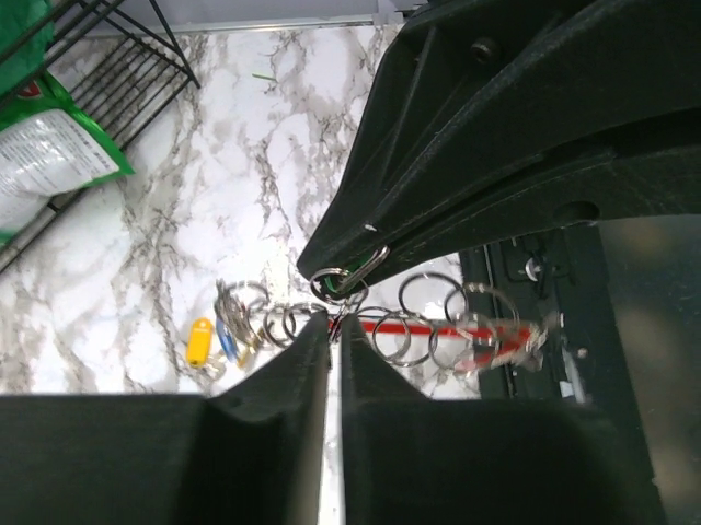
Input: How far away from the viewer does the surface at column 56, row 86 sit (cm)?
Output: Close to 40.8 centimetres.
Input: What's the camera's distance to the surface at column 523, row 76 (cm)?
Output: That's 7.1 centimetres.
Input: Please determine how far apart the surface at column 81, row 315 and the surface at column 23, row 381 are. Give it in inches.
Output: Roughly 3.2 inches.
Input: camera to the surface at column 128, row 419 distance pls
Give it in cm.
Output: Roughly 3.3 centimetres from the viewpoint.
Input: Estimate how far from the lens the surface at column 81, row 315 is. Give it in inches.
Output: About 17.3 inches from the camera.
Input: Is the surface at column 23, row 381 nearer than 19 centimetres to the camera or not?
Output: No.
